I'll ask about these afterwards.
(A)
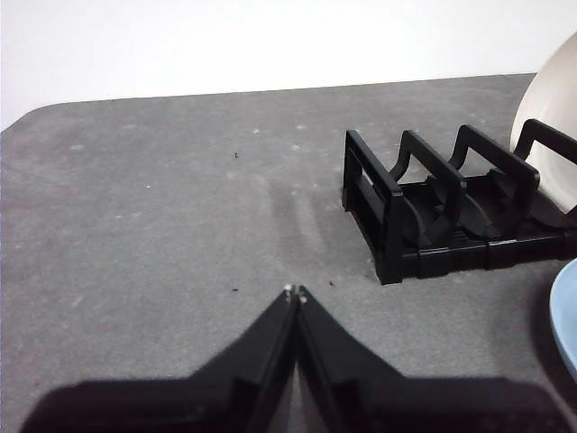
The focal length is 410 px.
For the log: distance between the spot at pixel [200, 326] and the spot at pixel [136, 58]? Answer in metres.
0.578 m
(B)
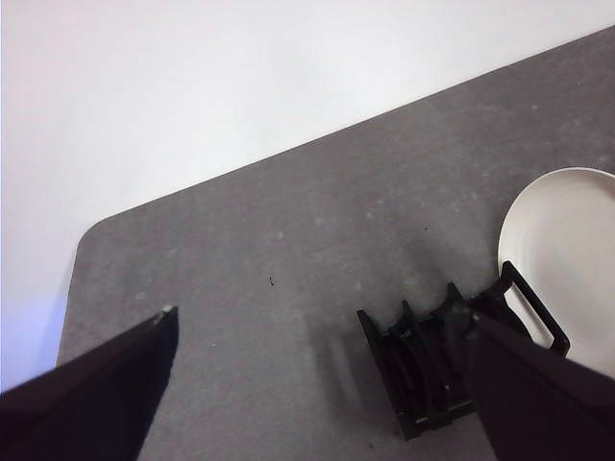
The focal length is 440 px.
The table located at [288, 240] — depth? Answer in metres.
0.689 m
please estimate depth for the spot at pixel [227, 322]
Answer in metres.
0.622 m
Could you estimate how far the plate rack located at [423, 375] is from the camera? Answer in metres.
0.473 m
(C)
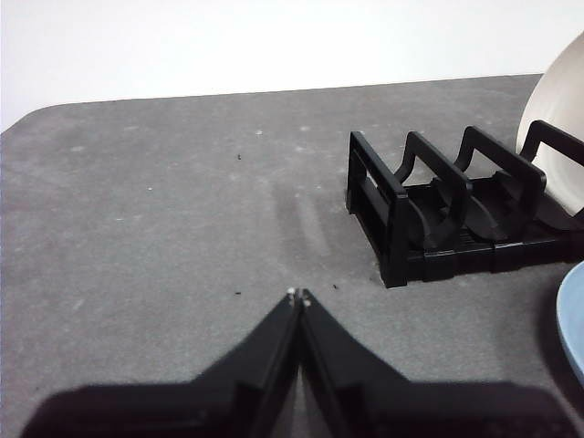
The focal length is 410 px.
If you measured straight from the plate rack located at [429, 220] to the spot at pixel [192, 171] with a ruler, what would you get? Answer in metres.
0.274 m
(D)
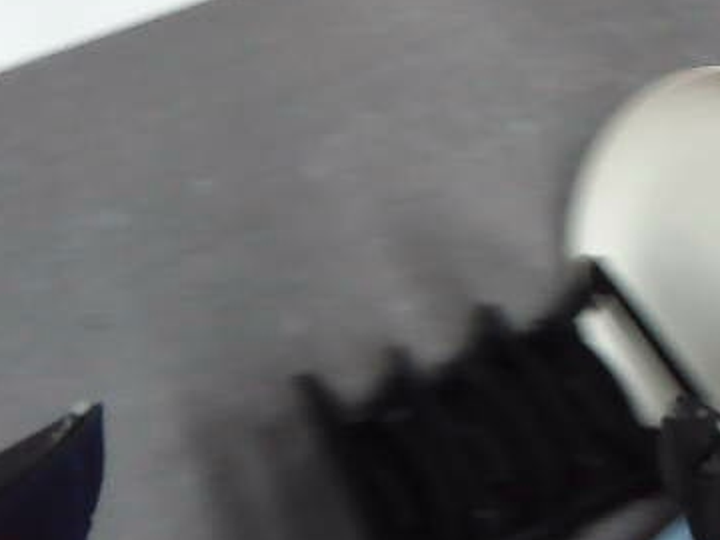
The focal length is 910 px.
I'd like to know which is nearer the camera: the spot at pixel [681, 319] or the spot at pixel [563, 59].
the spot at pixel [681, 319]
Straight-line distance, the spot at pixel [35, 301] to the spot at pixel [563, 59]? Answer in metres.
0.423 m
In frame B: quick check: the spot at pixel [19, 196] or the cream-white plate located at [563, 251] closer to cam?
the cream-white plate located at [563, 251]
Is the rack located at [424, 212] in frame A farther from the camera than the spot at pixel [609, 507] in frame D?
nope
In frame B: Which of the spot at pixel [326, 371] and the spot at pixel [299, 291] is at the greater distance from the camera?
the spot at pixel [299, 291]
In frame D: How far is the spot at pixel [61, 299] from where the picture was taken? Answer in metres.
0.624 m
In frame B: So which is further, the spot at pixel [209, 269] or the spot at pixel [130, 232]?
the spot at pixel [130, 232]
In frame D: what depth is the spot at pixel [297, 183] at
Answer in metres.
0.656 m
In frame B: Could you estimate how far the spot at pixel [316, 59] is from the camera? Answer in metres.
0.706 m
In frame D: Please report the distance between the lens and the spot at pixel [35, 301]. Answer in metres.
0.625 m
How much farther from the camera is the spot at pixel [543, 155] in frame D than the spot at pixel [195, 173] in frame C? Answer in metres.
0.168 m
